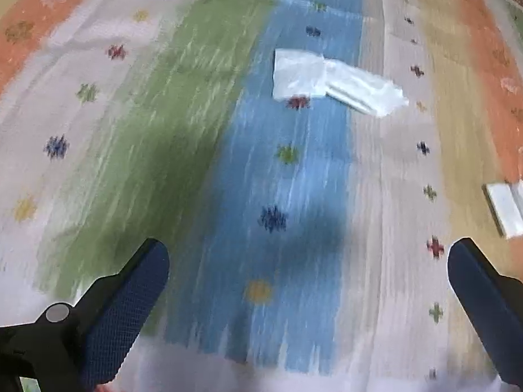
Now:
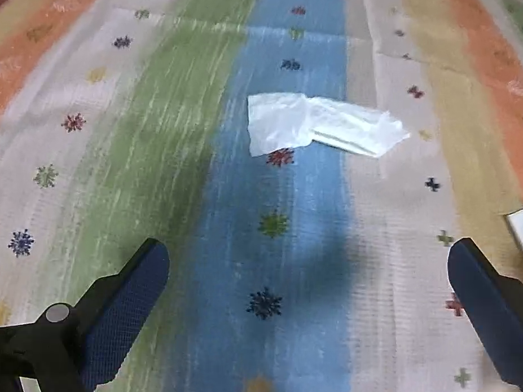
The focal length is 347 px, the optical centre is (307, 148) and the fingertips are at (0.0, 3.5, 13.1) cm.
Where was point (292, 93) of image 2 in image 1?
[312, 53]
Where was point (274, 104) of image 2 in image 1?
[297, 59]
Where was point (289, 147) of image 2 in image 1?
[306, 95]
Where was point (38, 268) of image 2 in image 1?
[70, 170]
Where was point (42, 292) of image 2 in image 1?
[71, 191]
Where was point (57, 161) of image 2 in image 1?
[100, 81]
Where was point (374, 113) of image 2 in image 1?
[380, 81]
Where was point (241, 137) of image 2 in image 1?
[266, 82]
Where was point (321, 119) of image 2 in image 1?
[335, 78]
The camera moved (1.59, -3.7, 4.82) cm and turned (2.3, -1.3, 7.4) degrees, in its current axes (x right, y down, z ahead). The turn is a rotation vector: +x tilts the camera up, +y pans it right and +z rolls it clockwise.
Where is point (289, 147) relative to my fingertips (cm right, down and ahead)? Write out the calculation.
Same point in image 1: (306, 95)
Lens distortion: small
Corrected for the turn = (306, 95) rotated by (-2.3, 1.3, -7.4) degrees = (308, 109)
Parallax in y = 109 - 147 = -38 px
Pixels from centre = 109 - 148 = -39 px
Depth = (focal length * move down - pixels from centre * move ahead) / parallax = (347 * (-3.7) - (-39) * 4.82) / (-38) = (-1283.9 - (-187.98)) / (-38) = -1095.92 / (-38) = 28.8 cm
Right of the camera = (x - centre x) * depth / focal length = (289 - 307) * 28.8 / 347 = -1.5 cm
Down from the camera = (y - centre y) * depth / focal length = (147 - 148) * 28.8 / 347 = -0.1 cm
Offset = (right, down, depth) - fingertips = (-1.5, -0.1, 28.8) - (0.0, 3.5, 13.1) = (-1.5, -3.6, 15.7) cm
Between the fingers? no
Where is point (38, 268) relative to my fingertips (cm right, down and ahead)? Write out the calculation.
Same point in image 1: (70, 170)
Lens distortion: too large to triangulate
Depth by eye ~ 18.1 cm
Right of the camera ~ -19.3 cm
Down from the camera ~ 8.6 cm
Offset = (right, down, depth) - fingertips = (-19.3, 8.6, 18.1) - (0.0, 3.5, 13.1) = (-19.3, 5.1, 5.0) cm
Between the fingers? no
